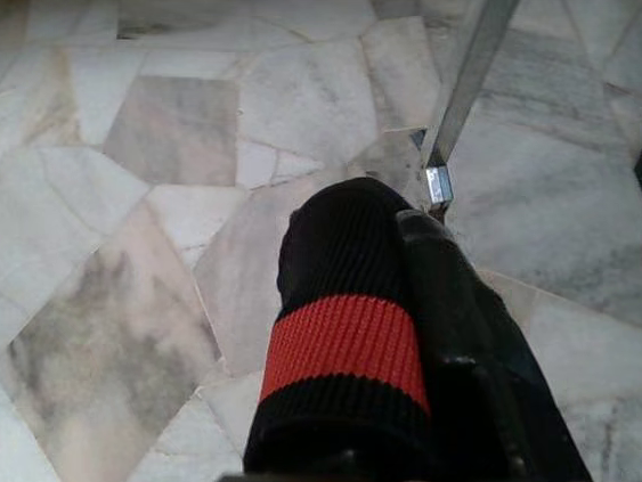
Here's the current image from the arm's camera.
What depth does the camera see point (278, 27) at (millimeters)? 971mm
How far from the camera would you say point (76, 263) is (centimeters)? 80.5cm
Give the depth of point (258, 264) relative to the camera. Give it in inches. 30.4in
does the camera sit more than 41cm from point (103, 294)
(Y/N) Y
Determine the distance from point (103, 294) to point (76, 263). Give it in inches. 3.3in
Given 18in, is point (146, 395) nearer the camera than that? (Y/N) N
